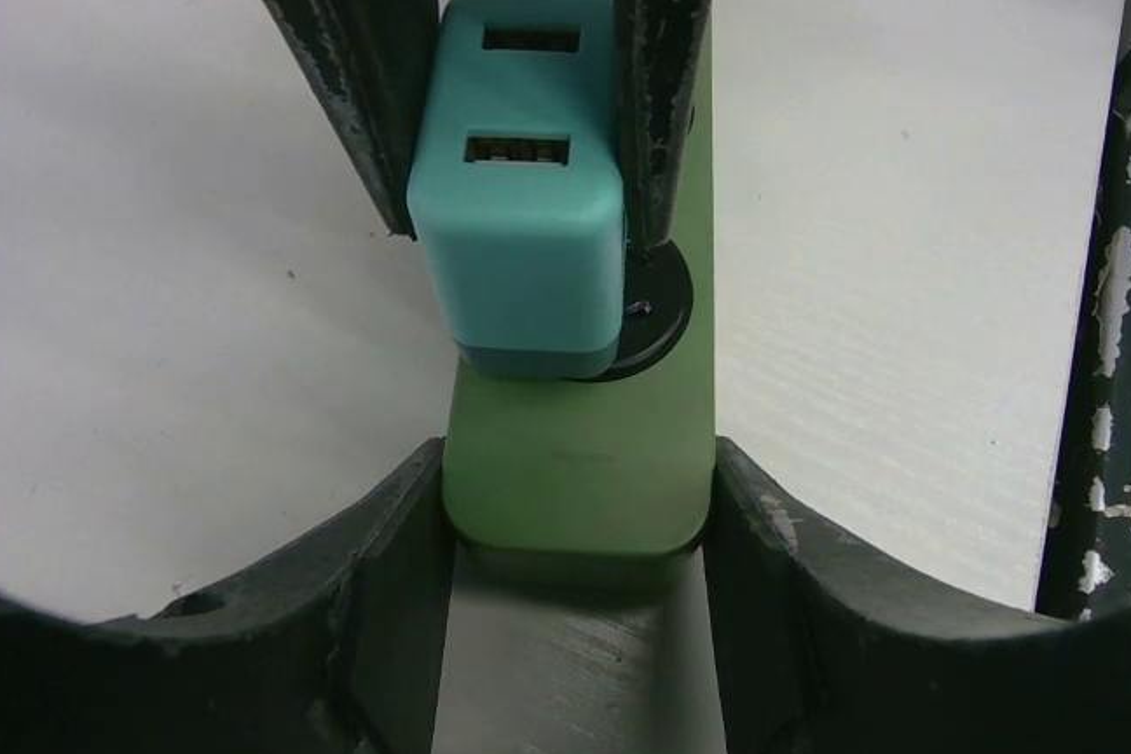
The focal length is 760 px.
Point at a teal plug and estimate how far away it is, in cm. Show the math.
Location: (515, 175)
Endpoints: (411, 181), (620, 181)
Apparent size = 620 - 411 = 209 px
Physical size: about 2.4 cm
Depth = focal length * physical size / apparent size = 760 * 2.4 / 209 = 8.7 cm
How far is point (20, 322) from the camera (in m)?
0.162
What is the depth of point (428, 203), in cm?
8.6
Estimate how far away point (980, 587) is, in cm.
15.0
